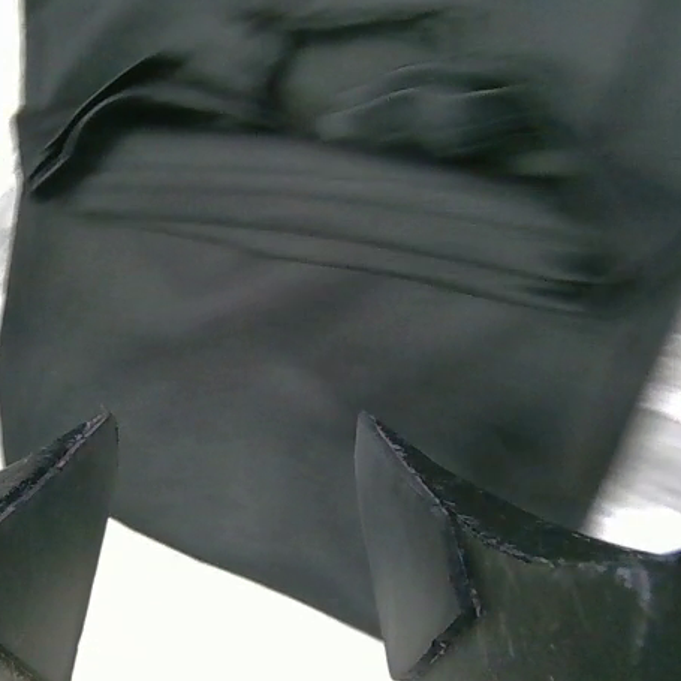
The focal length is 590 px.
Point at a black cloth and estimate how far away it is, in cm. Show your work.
Position in the image: (244, 276)
Endpoints: (3, 317), (672, 317)
Span in pixels = 672 - 3 = 669 px
True span ≈ 24.6 cm
Depth = focal length × true span / span in pixels = 590 × 24.6 / 669 = 21.7 cm
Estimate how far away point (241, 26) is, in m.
0.184
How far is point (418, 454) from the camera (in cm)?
11.4
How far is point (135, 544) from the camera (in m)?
0.264
